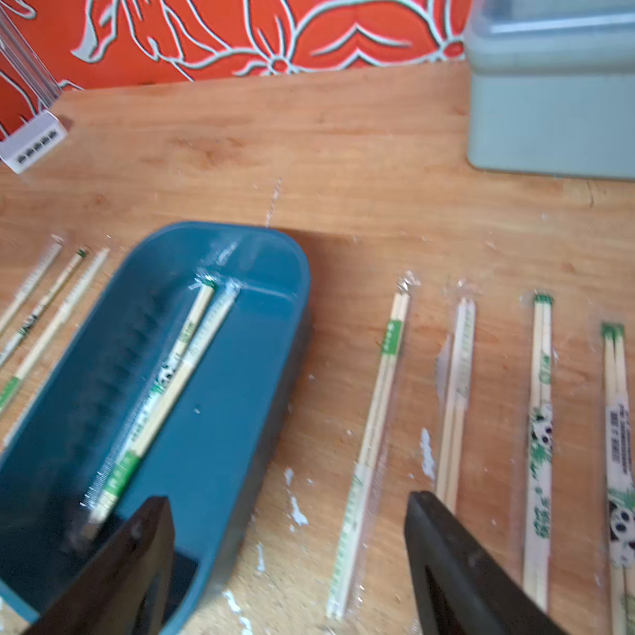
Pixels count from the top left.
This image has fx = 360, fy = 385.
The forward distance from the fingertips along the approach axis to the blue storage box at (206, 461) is 0.123 meters.
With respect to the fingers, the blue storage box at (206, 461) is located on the left.
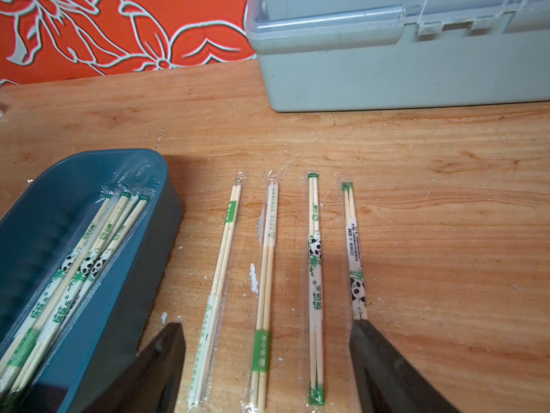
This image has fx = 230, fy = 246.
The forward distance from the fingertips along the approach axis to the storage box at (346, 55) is 0.243 meters.
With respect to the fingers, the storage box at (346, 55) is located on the right.
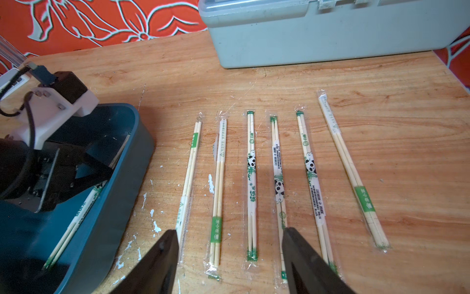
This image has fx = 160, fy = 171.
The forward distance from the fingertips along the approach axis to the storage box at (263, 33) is 0.262 meters.
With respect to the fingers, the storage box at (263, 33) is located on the right.
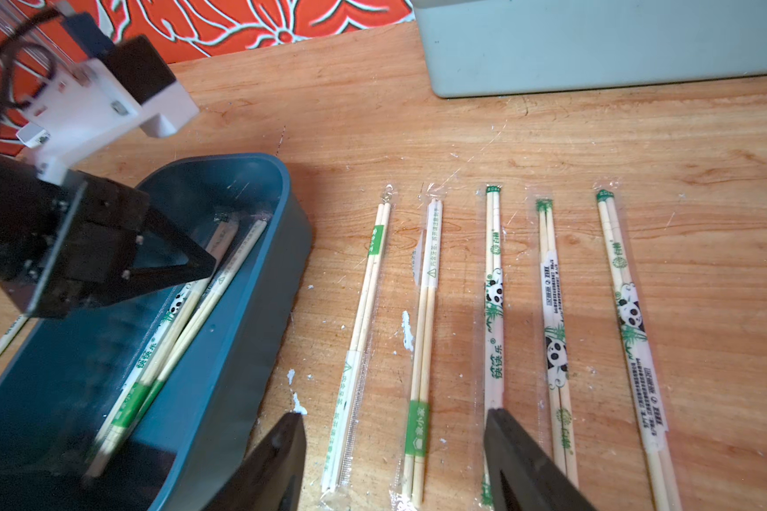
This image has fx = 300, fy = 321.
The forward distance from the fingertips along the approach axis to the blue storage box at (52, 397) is 0.082 meters.
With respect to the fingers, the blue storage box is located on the left.
